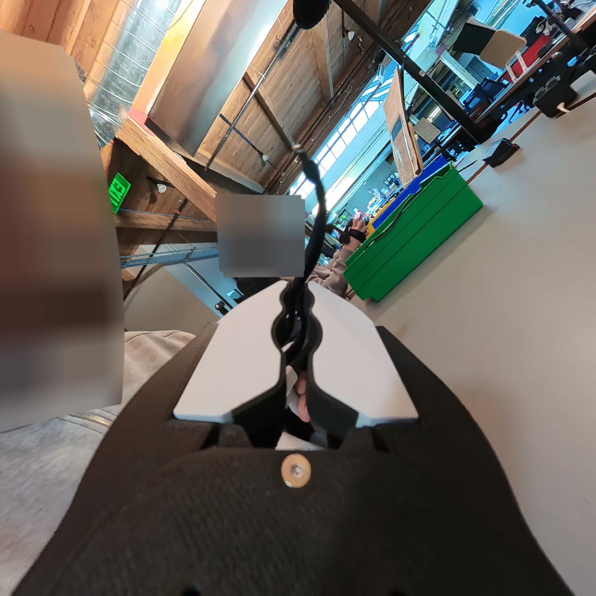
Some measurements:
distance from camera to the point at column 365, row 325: 0.097m
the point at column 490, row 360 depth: 0.197m
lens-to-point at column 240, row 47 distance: 1.950m
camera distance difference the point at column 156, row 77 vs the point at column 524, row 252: 1.780m
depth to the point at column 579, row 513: 0.104m
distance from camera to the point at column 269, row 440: 0.217m
